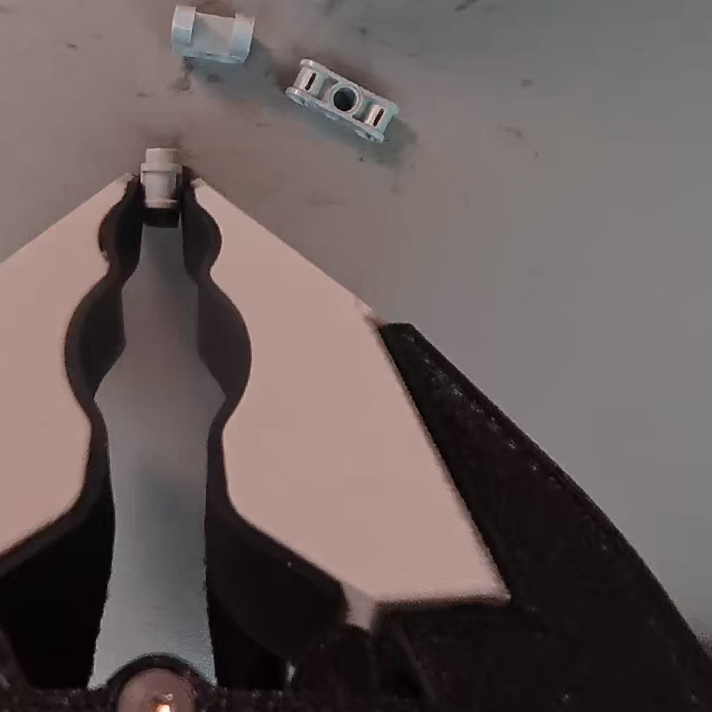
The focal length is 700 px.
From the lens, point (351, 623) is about 7.0 cm away.
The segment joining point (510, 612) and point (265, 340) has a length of 4.1 cm.
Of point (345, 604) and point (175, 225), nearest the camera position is point (345, 604).
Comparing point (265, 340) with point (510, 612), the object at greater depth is point (265, 340).
